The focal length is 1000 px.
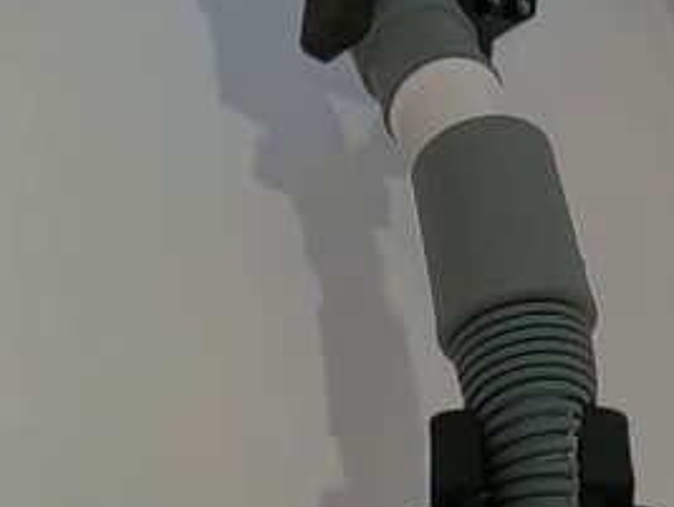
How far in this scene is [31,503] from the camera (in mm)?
201

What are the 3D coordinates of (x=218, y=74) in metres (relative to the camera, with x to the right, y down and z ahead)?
(-0.037, -0.058, 0.338)

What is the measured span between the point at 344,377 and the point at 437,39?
101 millimetres

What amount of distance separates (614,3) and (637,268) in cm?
28.5

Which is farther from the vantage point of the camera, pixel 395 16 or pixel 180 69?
pixel 180 69

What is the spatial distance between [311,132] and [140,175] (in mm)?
73

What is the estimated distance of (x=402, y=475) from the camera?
0.26 m

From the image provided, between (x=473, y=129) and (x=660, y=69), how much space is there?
48.3 centimetres

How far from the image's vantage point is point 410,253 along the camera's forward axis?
32.6 centimetres

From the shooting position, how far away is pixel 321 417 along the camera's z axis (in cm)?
26.1

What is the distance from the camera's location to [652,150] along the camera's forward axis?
0.55 m

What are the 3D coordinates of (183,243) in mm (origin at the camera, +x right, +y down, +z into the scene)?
(-41, -2, 280)

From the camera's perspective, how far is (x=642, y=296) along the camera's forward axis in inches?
17.34

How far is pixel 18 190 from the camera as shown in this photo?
0.26 meters

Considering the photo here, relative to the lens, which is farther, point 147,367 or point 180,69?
point 180,69

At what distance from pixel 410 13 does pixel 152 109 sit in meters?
0.11

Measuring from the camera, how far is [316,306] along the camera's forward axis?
0.953ft

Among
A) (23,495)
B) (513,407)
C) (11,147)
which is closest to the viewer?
(513,407)

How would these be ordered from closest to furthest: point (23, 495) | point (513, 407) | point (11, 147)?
point (513, 407)
point (23, 495)
point (11, 147)

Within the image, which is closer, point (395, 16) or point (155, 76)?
point (395, 16)

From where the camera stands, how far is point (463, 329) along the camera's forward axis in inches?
6.95

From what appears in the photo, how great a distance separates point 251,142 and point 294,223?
0.03m

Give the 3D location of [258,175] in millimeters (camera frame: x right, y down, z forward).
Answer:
(-23, -24, 315)
